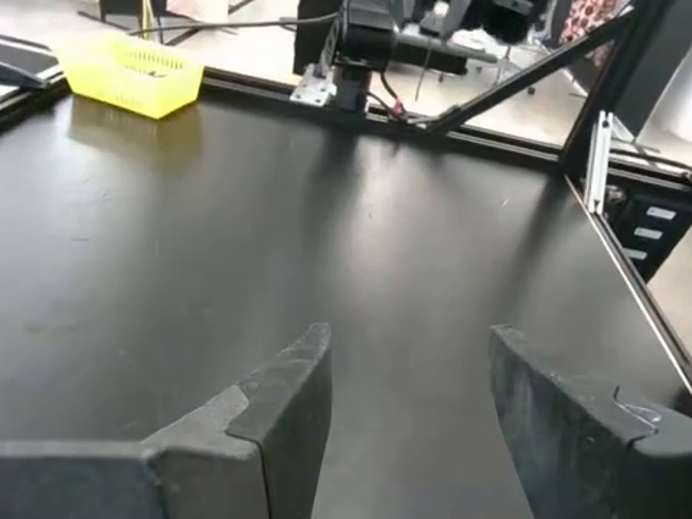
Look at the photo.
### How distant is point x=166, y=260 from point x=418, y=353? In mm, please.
Roughly 231 millimeters.

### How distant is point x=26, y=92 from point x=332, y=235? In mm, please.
Roughly 423 millimeters.

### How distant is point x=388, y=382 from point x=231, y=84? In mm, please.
Roughly 570 millimeters.

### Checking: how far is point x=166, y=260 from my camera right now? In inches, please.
Its depth is about 16.3 inches.

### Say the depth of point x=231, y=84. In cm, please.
73.5 centimeters from the camera.

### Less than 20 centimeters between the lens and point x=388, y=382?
nope

